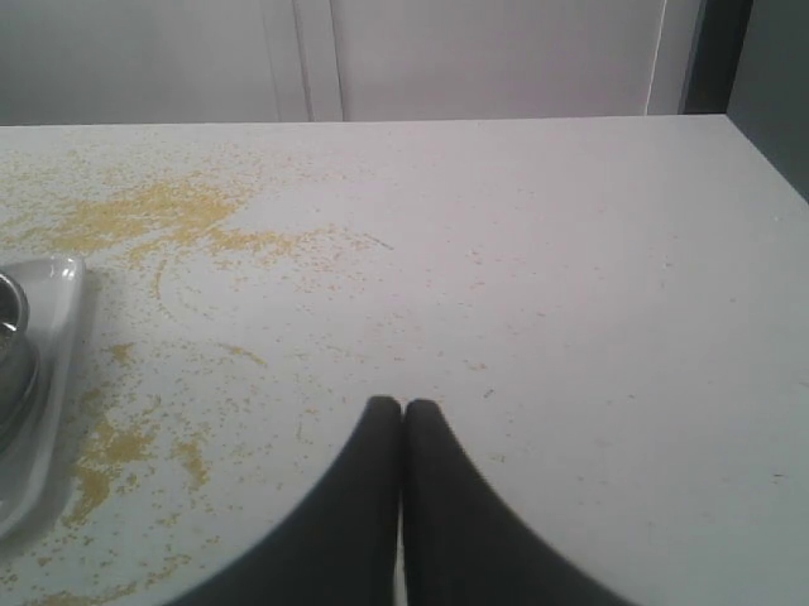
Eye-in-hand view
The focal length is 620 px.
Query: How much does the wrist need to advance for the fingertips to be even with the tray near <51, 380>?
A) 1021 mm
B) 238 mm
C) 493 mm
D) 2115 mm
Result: B
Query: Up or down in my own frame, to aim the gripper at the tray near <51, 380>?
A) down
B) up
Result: A
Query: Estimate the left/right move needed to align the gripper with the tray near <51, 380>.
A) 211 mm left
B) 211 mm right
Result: A
